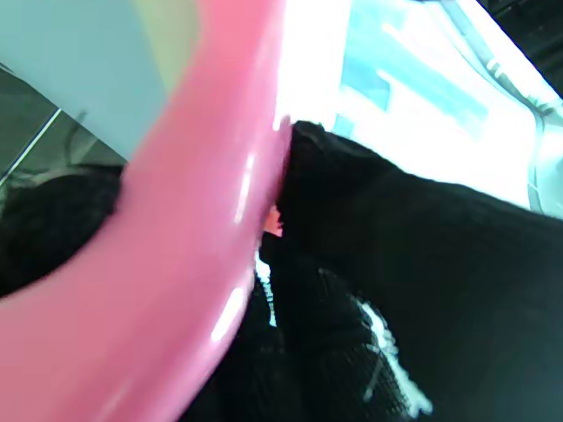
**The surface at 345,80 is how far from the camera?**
705 mm.

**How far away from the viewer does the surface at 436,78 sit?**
846 mm.

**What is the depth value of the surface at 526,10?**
3101 mm.

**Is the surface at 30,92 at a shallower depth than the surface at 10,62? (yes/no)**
No.

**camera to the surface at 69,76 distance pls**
332 mm.

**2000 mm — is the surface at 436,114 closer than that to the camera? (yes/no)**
Yes.

